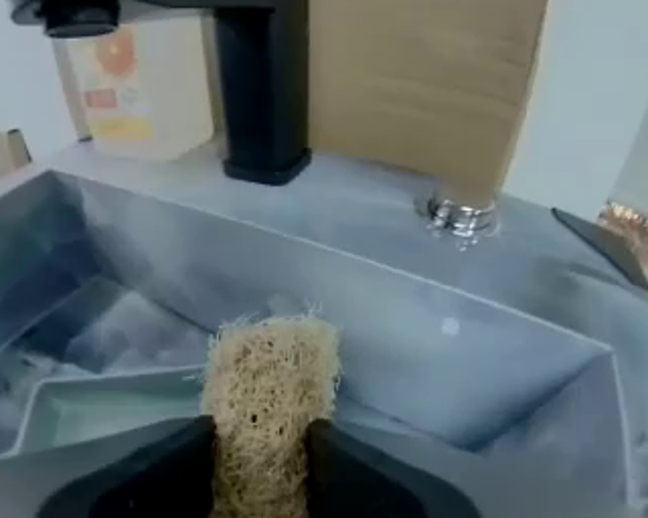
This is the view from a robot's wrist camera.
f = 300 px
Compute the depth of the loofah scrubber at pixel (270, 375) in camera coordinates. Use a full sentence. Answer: From the look of it, the loofah scrubber at pixel (270, 375) is 9.6 cm from the camera.
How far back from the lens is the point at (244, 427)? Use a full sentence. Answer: The point at (244, 427) is at a depth of 8.8 cm.
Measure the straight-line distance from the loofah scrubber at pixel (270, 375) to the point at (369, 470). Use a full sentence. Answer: Going straight from the loofah scrubber at pixel (270, 375) to the point at (369, 470) covers 4.5 cm.
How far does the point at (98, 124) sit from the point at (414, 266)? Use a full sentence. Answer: As the crow flies, the point at (414, 266) to the point at (98, 124) is 25.5 cm.
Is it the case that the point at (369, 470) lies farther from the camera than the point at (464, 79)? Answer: No
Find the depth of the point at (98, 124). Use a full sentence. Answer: The distance from the camera to the point at (98, 124) is 19.6 cm.
